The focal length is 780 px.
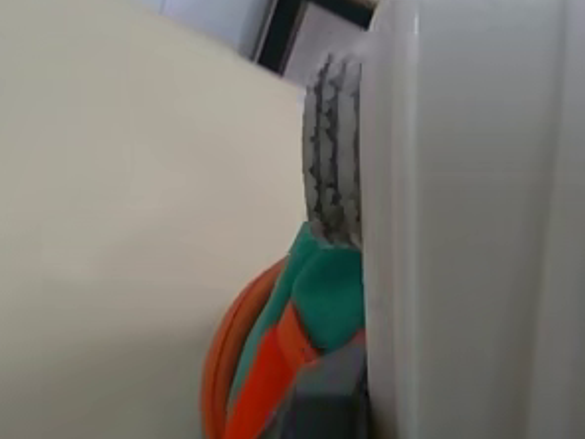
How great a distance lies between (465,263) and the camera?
0.218 feet

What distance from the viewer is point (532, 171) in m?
0.065

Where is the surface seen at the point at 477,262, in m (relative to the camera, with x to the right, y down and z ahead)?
(0.016, 0.004, 0.066)

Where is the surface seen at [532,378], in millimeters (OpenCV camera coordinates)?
(21, 14, 66)

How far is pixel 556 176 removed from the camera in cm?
6.5

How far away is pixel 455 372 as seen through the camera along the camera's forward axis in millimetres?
67

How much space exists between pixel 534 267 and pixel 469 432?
16 millimetres

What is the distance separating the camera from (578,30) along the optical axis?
0.067m

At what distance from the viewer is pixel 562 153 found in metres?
0.065

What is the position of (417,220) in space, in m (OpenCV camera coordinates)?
(0.011, 0.000, 0.067)

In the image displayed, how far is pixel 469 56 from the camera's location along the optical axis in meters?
0.068

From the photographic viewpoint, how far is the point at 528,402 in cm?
6.6

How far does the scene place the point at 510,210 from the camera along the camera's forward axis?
0.066 m
